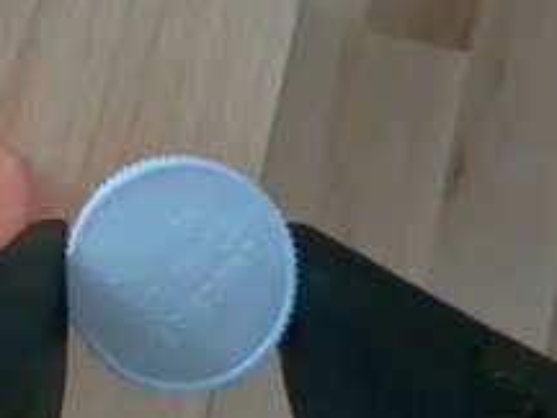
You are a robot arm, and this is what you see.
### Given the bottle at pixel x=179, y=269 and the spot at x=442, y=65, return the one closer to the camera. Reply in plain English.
When the bottle at pixel x=179, y=269 and the spot at x=442, y=65 are compared by distance to the camera, the closer is the bottle at pixel x=179, y=269.

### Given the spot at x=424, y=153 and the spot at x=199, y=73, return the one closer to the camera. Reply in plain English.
When the spot at x=424, y=153 and the spot at x=199, y=73 are compared by distance to the camera, the closer is the spot at x=199, y=73.

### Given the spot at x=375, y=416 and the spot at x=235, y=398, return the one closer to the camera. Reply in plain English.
When the spot at x=375, y=416 and the spot at x=235, y=398 are compared by distance to the camera, the closer is the spot at x=375, y=416.

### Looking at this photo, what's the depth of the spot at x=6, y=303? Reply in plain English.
In camera coordinates, the spot at x=6, y=303 has a depth of 7.7 cm.

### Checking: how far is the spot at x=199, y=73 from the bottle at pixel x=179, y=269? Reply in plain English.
From the spot at x=199, y=73 to the bottle at pixel x=179, y=269 it is 6.8 cm.

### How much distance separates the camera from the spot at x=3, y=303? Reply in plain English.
By my estimate, the spot at x=3, y=303 is 7.7 cm from the camera.

